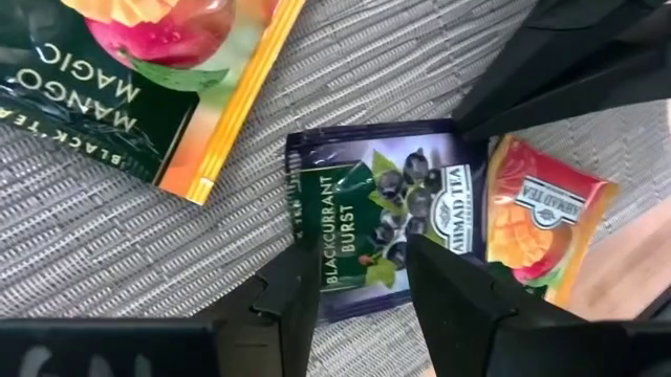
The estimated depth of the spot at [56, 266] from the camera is 84 millimetres.
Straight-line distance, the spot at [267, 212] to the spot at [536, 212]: 109 millimetres.
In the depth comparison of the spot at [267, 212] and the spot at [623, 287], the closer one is the spot at [267, 212].
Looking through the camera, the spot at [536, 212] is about 139 millimetres away.
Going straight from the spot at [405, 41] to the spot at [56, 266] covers 112 millimetres.
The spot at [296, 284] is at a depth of 70 millimetres.
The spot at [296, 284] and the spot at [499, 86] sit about 91 millimetres from each other.
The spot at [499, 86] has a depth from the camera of 111 millimetres.
